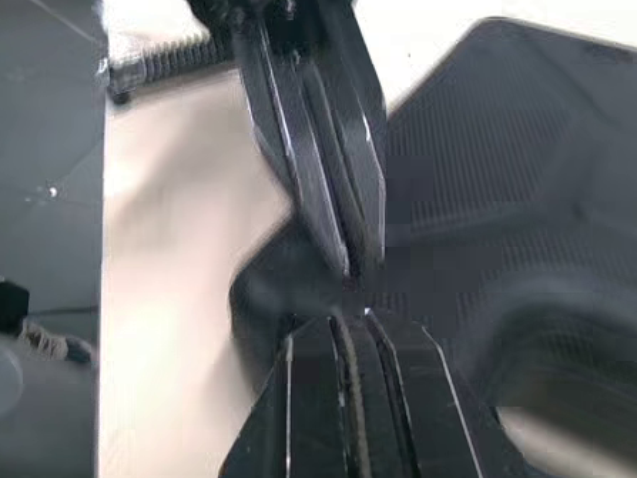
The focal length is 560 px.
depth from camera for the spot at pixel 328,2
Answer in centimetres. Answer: 14.5
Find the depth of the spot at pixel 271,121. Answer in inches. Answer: 5.4
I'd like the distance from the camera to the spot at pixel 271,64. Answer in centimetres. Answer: 14.0
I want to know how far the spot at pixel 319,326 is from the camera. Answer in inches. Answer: 3.2
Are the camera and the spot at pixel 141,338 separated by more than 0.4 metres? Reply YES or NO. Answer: NO.
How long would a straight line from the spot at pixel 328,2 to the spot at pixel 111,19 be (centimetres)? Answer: 32.0
